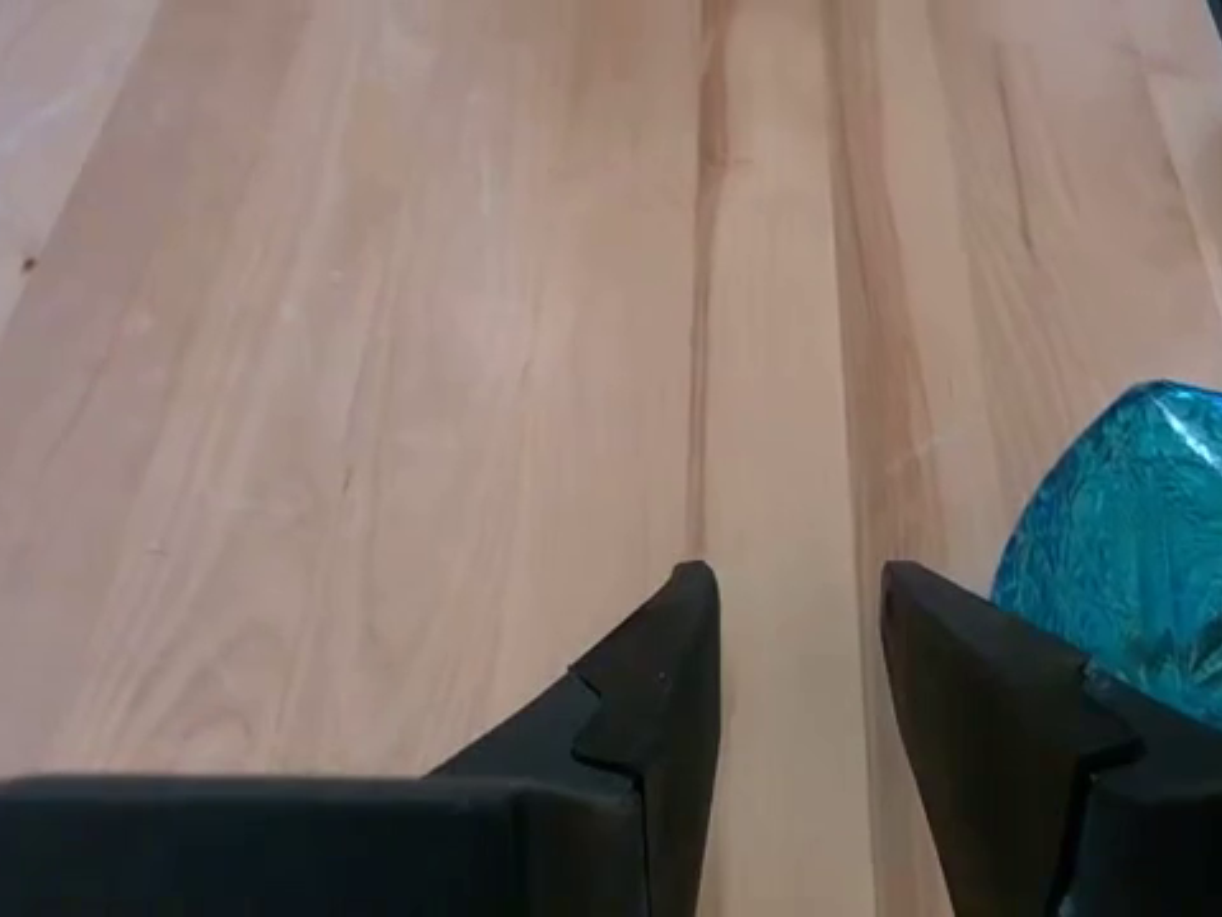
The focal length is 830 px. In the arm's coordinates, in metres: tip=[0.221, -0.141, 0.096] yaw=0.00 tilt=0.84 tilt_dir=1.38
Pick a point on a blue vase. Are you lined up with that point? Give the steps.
Blue vase: at (1172, 551)
Where the gripper would land if lowered vertically: (674, 740)
Offset right in the picture ≈ 0.072 m
Offset up in the picture ≈ 0.019 m
Picture right, in the arm's axes = (cos(yaw), sin(yaw)) = (cos(0.00), sin(0.00)) = (1.000, 0.000)
Picture up, in the arm's axes = (-sin(yaw), cos(yaw)) = (0.000, 1.000)
Move = offset right · picture right + offset up · picture up = 0.072 · (1.000, 0.000) + 0.019 · (0.000, 1.000) = (0.072, 0.019) m
New position = tip + move = (0.221, -0.141) + (0.072, 0.019) = (0.293, -0.122) m
Distance to move = √(0.072² + 0.019²) = 0.074 m
Lined up (within 0.02 m)? 0.074 ≥ 0.02, so no
